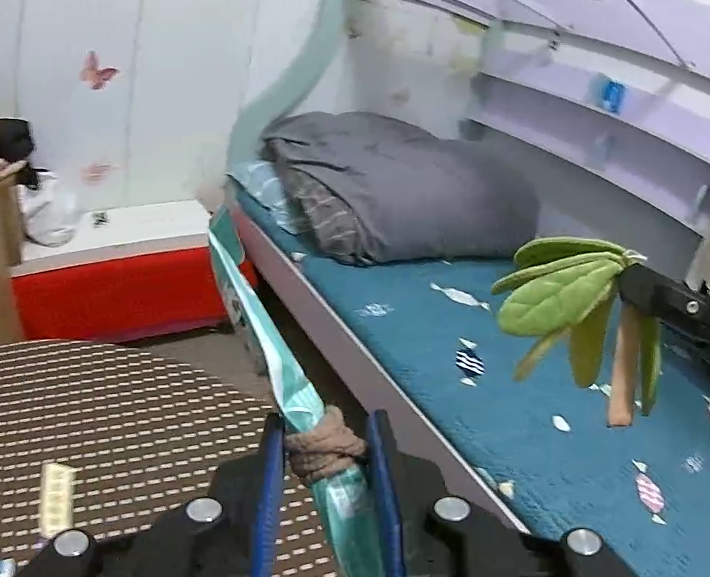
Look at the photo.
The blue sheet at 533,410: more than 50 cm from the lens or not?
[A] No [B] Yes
B
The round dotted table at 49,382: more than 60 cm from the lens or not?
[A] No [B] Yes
A
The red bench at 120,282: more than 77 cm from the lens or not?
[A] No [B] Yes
B
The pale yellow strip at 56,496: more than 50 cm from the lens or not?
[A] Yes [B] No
B
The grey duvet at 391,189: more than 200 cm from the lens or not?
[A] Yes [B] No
B
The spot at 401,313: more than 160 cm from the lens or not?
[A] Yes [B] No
B
